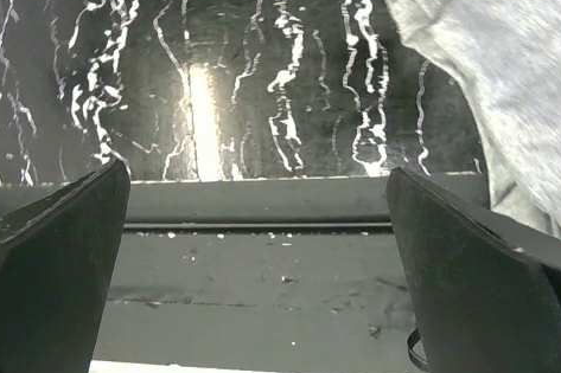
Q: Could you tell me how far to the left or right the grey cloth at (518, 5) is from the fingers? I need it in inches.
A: 6.6 in to the right
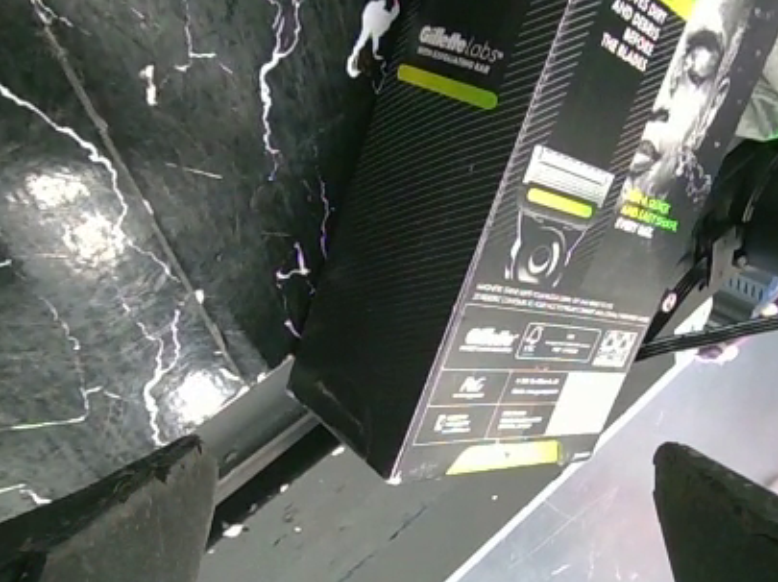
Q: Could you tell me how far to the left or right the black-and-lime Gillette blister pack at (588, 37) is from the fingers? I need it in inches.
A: 1.3 in to the right
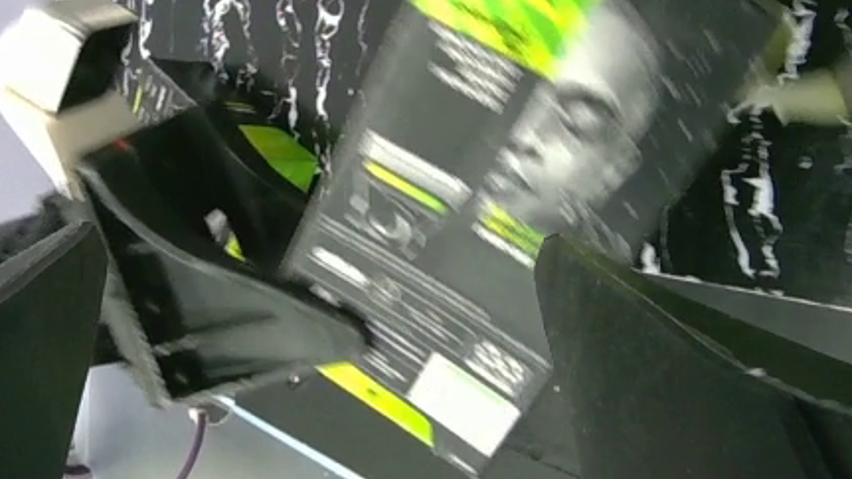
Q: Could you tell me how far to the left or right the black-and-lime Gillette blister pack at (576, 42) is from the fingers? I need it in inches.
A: 3.0 in to the right
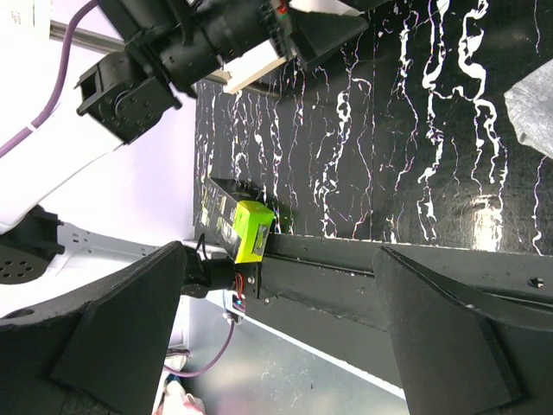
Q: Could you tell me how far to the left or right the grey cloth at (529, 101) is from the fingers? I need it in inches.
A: 8.1 in to the right
